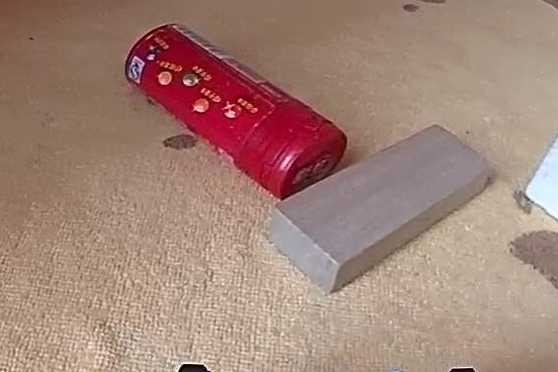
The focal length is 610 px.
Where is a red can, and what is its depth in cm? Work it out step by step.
Position in the image: (275, 139)
Edges: (208, 142), (257, 74)
Apparent size = √((257 − 208)² + (142 − 74)²) = 84 px
Real size ≈ 2.9 cm
Distance = focal length × real size / apparent size = 610 × 2.9 / 84 = 21.1 cm
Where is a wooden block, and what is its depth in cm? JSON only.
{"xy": [335, 228], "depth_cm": 18.6}
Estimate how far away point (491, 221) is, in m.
0.23
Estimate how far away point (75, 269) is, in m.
0.17
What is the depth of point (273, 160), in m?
0.19
